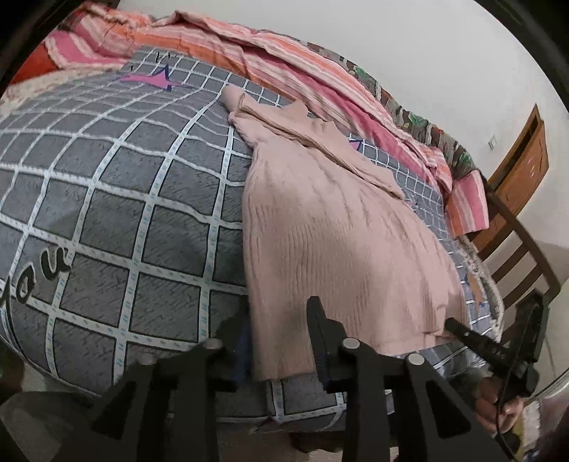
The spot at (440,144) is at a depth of 60 cm.
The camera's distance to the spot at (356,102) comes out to 46 cm.
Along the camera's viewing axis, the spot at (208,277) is 11 cm out.
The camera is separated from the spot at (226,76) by 36 cm.
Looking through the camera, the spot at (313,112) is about 48 cm away.
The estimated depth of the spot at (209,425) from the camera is 4 cm.
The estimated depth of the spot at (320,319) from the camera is 10 cm.
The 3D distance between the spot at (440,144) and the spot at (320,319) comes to 89 cm.
